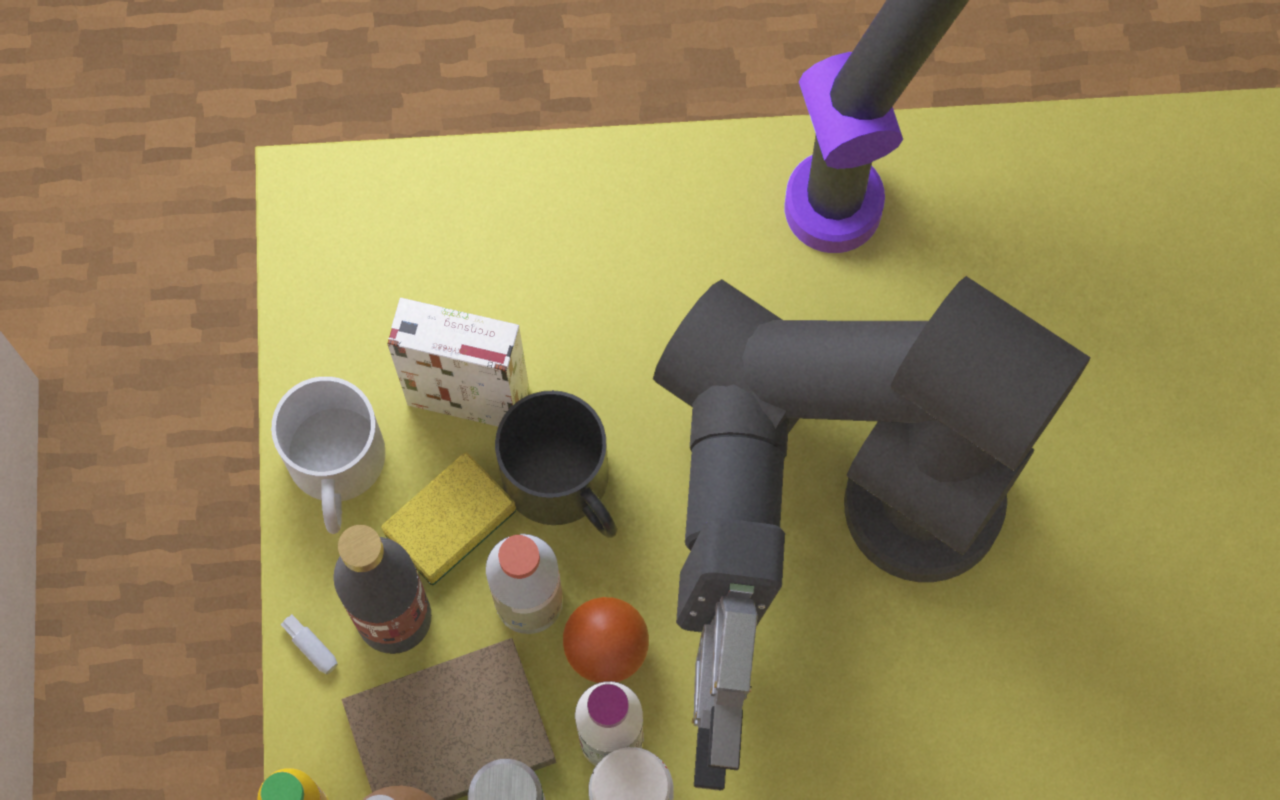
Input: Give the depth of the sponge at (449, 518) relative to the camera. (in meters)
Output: 1.91
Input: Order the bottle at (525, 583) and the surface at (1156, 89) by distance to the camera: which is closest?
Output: bottle at (525, 583)
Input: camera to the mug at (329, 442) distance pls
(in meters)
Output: 1.96
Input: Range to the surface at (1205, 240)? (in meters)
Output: 2.01
